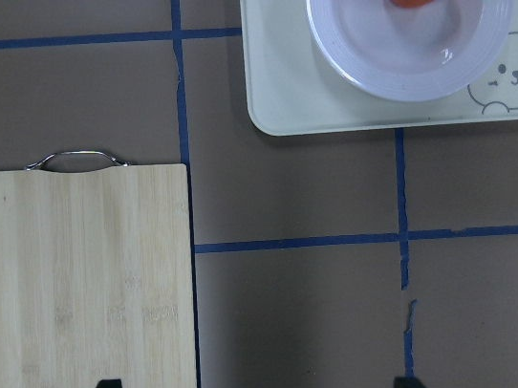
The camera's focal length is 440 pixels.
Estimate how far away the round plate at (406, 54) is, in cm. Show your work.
True size ≈ 19.4 cm
Opposite edges: (321, 50), (499, 50)
Size in the image = 499 − 321 = 178 px
Distance = focal length × true size / size in the image = 440 × 19.4 / 178 = 48.0 cm
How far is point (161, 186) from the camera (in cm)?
48.3
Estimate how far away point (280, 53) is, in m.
0.489
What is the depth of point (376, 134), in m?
0.494
